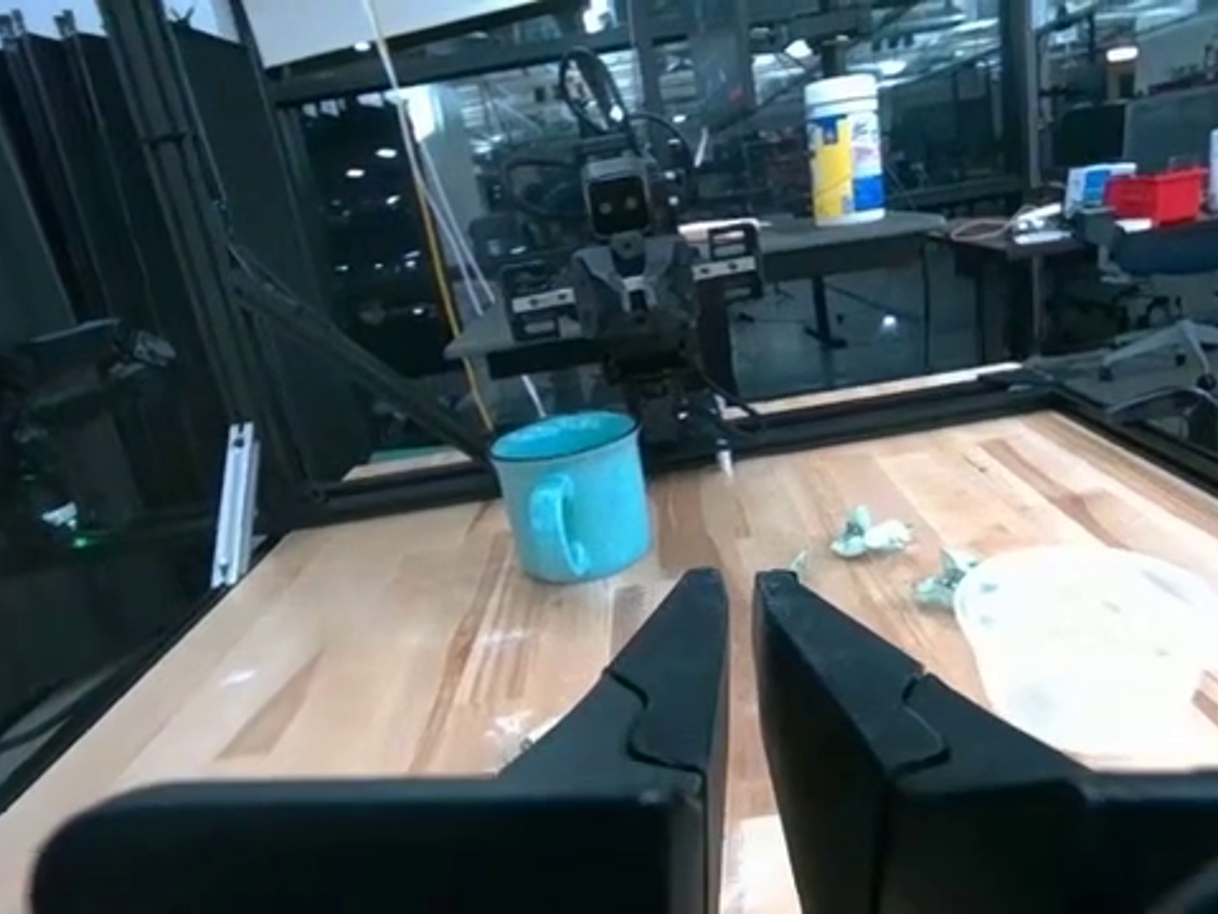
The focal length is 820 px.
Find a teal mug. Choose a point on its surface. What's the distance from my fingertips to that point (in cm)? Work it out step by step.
Where the fingertips would meet: at (751, 600), depth ≈ 10.9 cm
Teal mug: at (569, 458), depth ≈ 53.2 cm
Forward = object depth − fingertip depth = 53.2 − 10.9 = 42.3 cm
Right of the fingertips ≈ -7.7 cm
Down from the fingertips ≈ -2.0 cm
Straight-line distance = √(forward² + right² + down²) = √(42.3² + (-7.7)² + (-2.0)²) = 43.0 cm
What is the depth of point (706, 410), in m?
0.775
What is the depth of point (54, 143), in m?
2.196
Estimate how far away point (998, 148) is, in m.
3.355
